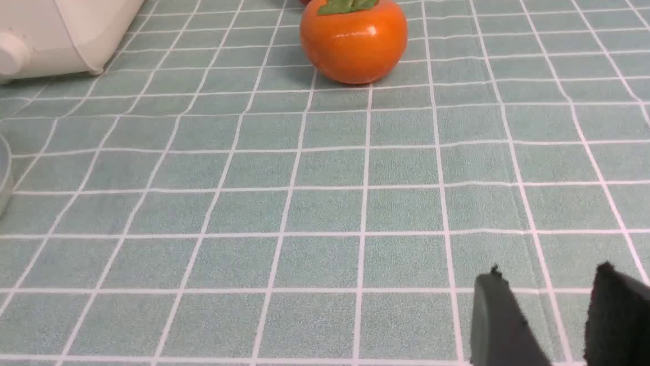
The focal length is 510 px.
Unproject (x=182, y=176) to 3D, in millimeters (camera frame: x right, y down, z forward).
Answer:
(-96, -4, 350)

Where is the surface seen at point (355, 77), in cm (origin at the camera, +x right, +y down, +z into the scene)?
(2.4, -8.2, 39.5)

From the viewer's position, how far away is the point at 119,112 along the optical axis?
16.58 inches

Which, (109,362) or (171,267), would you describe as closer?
(109,362)

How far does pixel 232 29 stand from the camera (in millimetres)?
517

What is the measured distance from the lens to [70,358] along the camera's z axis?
254 millimetres

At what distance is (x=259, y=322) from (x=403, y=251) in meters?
0.085

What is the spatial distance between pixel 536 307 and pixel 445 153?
125mm

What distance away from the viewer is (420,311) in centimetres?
24.9

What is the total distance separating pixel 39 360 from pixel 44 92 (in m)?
0.282

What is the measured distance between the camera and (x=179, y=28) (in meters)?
0.533

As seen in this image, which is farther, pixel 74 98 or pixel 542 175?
pixel 74 98

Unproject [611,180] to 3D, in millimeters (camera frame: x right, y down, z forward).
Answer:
(172, -2, 299)

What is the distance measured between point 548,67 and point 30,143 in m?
0.406

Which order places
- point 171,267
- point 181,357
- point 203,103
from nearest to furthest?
point 181,357 → point 171,267 → point 203,103

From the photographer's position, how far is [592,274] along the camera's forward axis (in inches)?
9.93

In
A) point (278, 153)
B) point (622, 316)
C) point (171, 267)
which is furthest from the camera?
point (278, 153)

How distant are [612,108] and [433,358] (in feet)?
0.772

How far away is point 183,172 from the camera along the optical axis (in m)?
0.353

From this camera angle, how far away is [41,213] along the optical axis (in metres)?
0.338

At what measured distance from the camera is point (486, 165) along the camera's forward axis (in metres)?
0.323

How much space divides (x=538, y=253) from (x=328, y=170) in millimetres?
140
